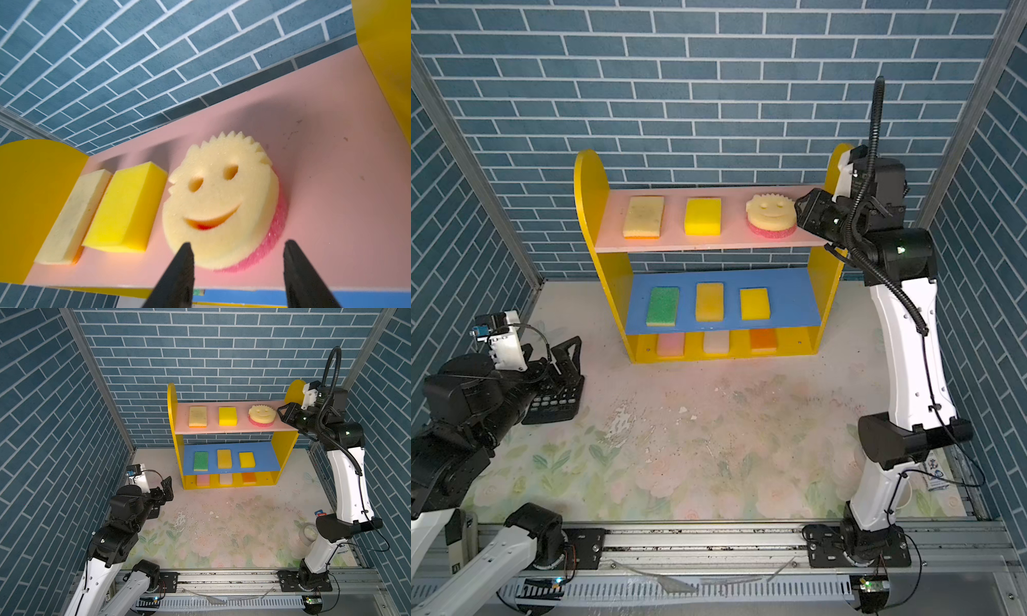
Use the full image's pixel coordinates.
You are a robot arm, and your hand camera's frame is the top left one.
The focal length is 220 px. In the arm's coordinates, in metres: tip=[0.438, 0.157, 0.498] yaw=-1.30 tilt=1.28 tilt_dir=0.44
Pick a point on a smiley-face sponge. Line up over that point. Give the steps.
Smiley-face sponge: at (222, 199)
Going straight down, the gripper lands at: (293, 285)
Error right in the picture ≈ -0.032 m
Error up in the picture ≈ 0.047 m
Picture right, in the arm's axes = (cos(yaw), sin(yaw)) = (cos(-1.30), sin(-1.30)) = (0.267, -0.964)
Picture up, in the arm's axes = (-sin(yaw), cos(yaw)) = (0.964, 0.267)
Move = error right × picture right + error up × picture up = -0.032 × (0.267, -0.964) + 0.047 × (0.964, 0.267) = (0.037, 0.043) m
Target = tip + move = (0.438, 0.157) + (0.037, 0.043) = (0.475, 0.200) m
Distance to move = √(0.037² + 0.043²) = 0.057 m
Already lined up (within 0.02 m)? 0.057 ≥ 0.02, so no
